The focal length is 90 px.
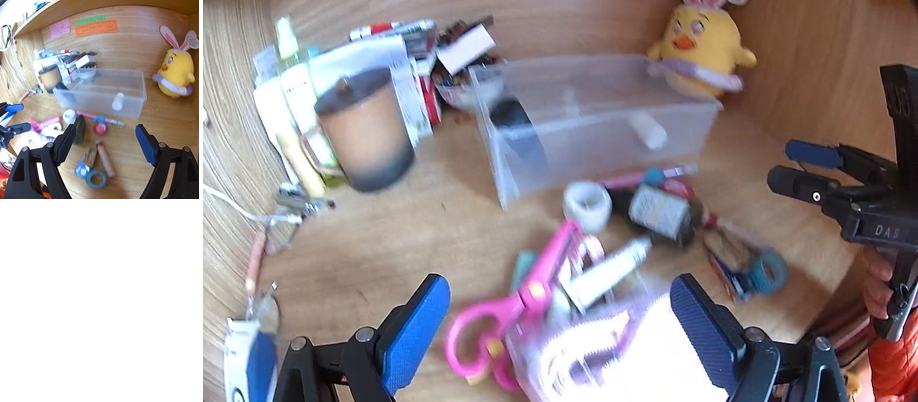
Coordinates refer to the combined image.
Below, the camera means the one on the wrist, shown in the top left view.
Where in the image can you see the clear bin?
(107, 95)

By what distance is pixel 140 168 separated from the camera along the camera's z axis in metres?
0.138

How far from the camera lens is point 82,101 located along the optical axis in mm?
259

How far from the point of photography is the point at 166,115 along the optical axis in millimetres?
225

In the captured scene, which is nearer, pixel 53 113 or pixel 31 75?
pixel 53 113

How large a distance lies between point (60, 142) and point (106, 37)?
16.86 inches

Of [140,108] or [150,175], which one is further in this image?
[140,108]

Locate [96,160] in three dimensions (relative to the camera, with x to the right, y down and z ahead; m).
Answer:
(-0.009, 0.126, 0.168)

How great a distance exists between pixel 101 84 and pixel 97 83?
21mm

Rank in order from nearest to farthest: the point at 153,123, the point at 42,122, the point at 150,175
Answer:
the point at 150,175 < the point at 153,123 < the point at 42,122

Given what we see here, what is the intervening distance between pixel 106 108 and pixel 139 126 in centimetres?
15.3

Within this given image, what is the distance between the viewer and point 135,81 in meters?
0.326

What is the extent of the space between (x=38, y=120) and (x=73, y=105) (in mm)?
145

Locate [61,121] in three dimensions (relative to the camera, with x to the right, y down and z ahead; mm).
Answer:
(-115, 66, 265)

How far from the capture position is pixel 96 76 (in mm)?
373

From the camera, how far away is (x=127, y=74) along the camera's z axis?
320 mm

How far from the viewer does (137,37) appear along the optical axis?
1.005 feet

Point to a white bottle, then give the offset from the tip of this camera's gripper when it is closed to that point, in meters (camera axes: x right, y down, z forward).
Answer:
(117,101), offset (0.033, -0.033, 0.089)

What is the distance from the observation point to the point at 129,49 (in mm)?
355
